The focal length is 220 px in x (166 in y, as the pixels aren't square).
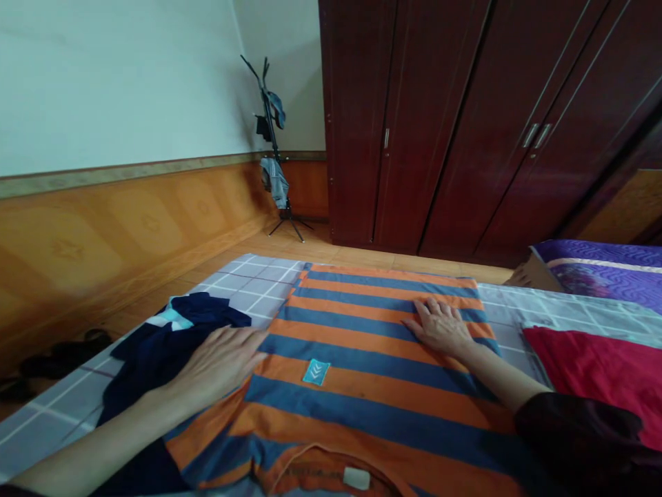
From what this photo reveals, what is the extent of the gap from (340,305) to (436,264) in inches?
58.76

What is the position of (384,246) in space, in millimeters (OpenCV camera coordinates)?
(461, -19, 1829)

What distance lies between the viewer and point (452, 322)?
14.60 inches

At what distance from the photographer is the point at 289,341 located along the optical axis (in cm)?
38.5

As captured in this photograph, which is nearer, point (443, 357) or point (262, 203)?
point (443, 357)

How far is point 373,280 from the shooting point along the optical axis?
53.4 cm

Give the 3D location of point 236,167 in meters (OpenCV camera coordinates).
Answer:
(-0.792, -0.910, 1.835)

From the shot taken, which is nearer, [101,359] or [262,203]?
[101,359]

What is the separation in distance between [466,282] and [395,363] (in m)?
0.304

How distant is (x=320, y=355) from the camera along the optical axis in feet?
1.182

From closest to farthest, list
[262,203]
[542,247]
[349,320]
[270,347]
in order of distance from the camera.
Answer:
[270,347], [349,320], [542,247], [262,203]

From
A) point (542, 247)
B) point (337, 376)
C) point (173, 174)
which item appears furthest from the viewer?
point (173, 174)

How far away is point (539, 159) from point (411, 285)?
1240 millimetres

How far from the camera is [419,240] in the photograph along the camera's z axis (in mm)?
1682

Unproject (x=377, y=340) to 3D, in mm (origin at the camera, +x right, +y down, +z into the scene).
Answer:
(81, 210, 372)

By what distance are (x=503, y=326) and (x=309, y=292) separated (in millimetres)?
398

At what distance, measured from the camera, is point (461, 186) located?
4.224 ft

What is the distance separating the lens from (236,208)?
193.1cm

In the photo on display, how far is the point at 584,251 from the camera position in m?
0.877

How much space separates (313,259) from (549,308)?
1378mm

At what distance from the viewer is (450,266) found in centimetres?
165.9

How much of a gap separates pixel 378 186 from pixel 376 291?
45.91 inches
